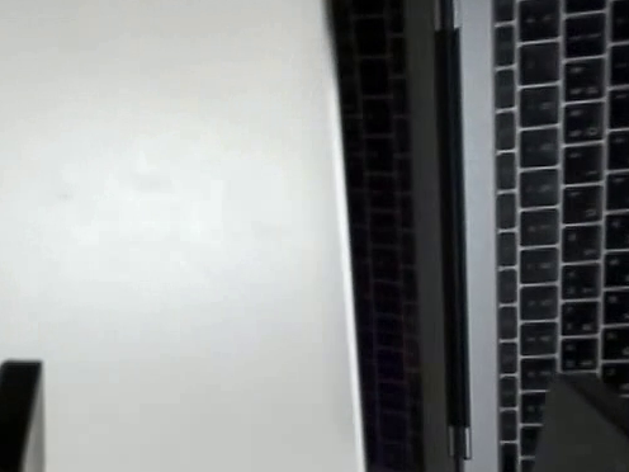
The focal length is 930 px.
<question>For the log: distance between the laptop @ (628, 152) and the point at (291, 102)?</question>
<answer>Best guess: 15.4 cm.</answer>
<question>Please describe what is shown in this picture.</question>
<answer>The picture shows part of an open laptop, with its black keyboard on the right and its dark, reflective screen beside it, next to a plain whitish surface on the left, while dark gripper parts appear at the lower edges.</answer>
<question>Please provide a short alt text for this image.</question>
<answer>An open laptop with black keys beside a plain whitish surface, viewed from a gripper camera.</answer>
